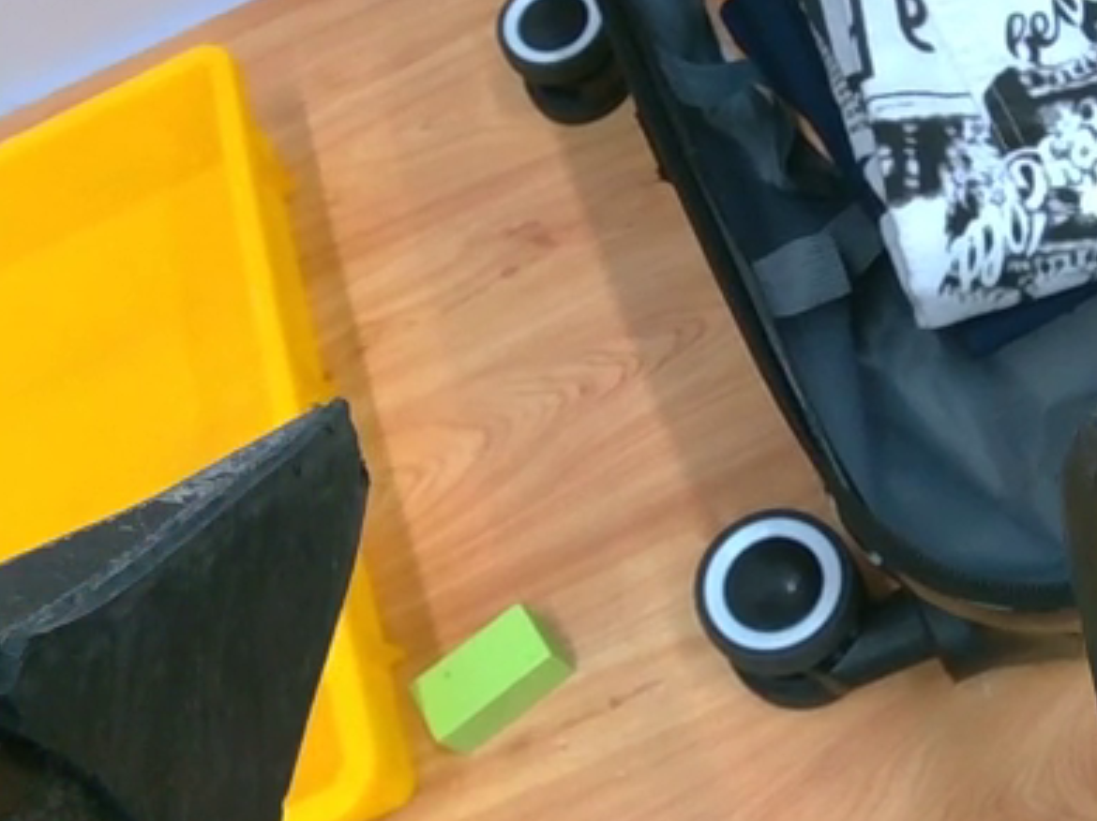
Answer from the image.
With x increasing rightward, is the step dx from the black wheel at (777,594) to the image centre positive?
no
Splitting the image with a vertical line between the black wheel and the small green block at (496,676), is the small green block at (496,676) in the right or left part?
left
